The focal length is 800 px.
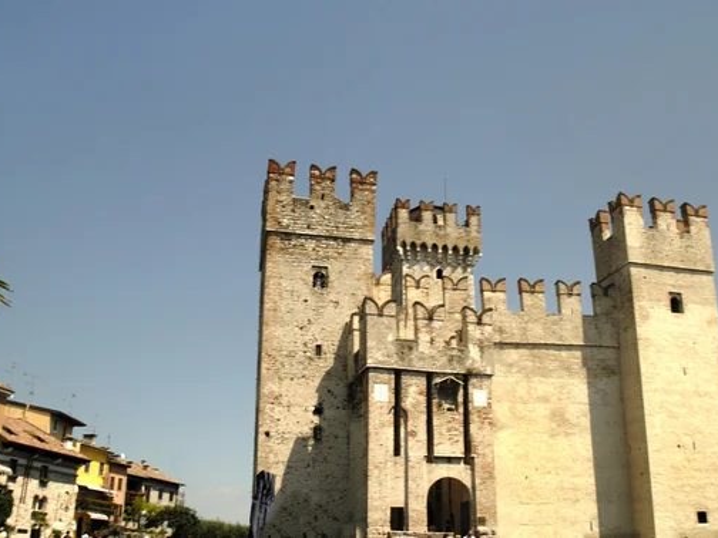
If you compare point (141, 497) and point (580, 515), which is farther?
point (141, 497)

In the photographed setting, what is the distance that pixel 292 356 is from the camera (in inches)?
1130

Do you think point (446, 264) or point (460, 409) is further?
point (446, 264)

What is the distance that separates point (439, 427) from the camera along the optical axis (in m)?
25.6

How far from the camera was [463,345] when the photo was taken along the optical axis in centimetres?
2694

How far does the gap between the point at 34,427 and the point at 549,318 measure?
89.7 ft

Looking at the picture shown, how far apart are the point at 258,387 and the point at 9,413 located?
67.5 feet

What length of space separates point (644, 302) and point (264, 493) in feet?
59.9

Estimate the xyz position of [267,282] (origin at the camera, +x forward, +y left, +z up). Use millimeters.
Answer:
(29428, 3366, -497)

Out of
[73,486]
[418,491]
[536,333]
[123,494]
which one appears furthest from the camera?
[123,494]

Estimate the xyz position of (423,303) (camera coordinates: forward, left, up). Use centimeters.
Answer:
(2948, -240, -129)

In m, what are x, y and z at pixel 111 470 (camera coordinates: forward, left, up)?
(51.38, 15.72, -12.83)

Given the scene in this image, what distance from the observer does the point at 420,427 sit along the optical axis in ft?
83.2

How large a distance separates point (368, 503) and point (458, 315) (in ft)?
26.8

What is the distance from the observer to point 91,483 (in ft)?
157

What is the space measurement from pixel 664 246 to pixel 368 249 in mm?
11269

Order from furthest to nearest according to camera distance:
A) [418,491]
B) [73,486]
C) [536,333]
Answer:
[73,486]
[536,333]
[418,491]

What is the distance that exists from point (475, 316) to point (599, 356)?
5.50 meters

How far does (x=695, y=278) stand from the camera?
2993 centimetres

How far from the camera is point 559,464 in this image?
90.9ft

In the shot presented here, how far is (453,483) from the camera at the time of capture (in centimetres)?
2745

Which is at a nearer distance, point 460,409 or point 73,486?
point 460,409

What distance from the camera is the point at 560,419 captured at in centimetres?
2827
